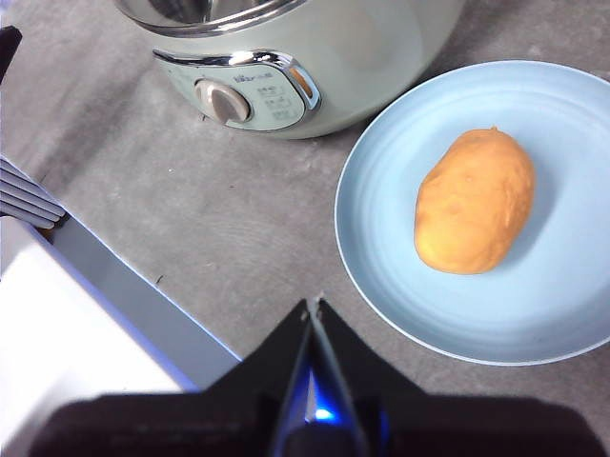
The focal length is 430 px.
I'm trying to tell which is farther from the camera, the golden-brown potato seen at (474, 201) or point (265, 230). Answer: Point (265, 230).
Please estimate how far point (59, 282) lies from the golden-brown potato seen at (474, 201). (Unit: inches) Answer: About 14.9 inches.
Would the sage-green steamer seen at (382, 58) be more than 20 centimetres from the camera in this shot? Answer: Yes.
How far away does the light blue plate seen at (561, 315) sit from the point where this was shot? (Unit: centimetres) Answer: About 24.8 centimetres.
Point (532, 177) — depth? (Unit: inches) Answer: About 9.6 inches.
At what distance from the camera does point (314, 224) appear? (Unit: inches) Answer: About 13.1 inches.
